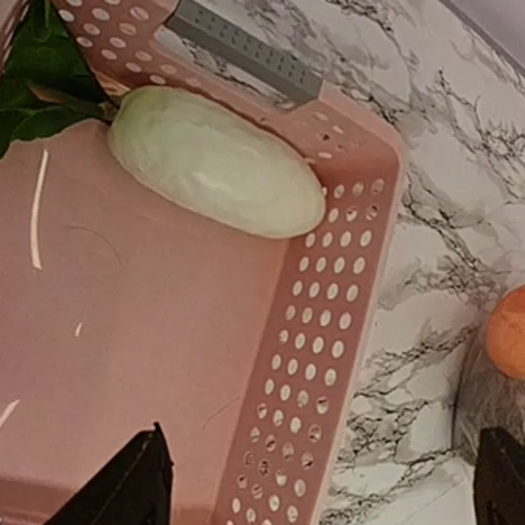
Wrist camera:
> To guide a person at the camera from the white oblong food at (184, 144) to the leafy green food at (49, 89), do I say go left or right? Return JSON.
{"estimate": "left"}
> In the picture, is moving to the pink basket at (55, 310) from the centre a move towards or away from the right edge? Return JSON.
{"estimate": "away from"}
> Suppose this photo were printed on window glass so it reads correctly from indoors. Seen from outdoors, is the leafy green food at (49, 89) to the right or left of the white oblong food at (184, 144)? Return JSON.
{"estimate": "right"}
> If something struck the pink basket at (55, 310) on its right as seen in the photo, would the pink basket at (55, 310) move toward the middle or the edge of the frame? Return JSON.
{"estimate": "the edge"}
